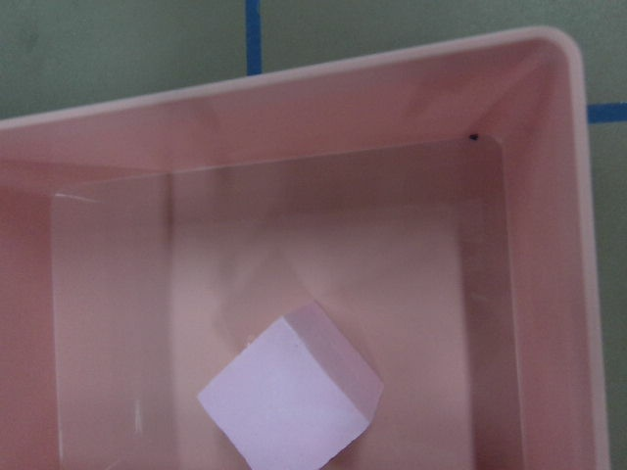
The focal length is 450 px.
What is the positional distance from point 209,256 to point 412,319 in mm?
133

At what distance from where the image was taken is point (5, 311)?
290 millimetres

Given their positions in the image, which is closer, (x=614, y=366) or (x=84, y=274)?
(x=614, y=366)

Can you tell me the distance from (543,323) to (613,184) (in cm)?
9.1

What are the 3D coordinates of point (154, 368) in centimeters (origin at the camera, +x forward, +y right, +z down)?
(30.0, -10.6, 9.0)

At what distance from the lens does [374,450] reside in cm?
26.2

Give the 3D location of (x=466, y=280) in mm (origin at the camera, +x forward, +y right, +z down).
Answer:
(251, 85, 26)

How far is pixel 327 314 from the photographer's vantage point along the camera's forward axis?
0.271m

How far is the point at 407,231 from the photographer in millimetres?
260

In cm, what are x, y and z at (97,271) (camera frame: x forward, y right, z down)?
(31.3, -15.0, 2.7)

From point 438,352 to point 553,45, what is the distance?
0.166m

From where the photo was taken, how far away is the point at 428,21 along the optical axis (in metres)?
0.262

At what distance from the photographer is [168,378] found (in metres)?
0.297

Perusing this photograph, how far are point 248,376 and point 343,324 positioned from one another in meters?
0.072

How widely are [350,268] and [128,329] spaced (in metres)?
0.158

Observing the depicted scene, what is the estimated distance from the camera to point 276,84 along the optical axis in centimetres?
17.5

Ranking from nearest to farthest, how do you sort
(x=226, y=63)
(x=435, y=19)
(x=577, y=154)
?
(x=577, y=154), (x=435, y=19), (x=226, y=63)

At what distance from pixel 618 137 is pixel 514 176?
5.9 centimetres

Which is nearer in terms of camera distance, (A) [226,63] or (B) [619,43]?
(B) [619,43]

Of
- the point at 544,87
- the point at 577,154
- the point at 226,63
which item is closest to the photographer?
the point at 577,154

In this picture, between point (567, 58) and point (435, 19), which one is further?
point (435, 19)

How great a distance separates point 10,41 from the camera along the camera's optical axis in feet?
1.118

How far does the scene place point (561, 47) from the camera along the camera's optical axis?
0.147m
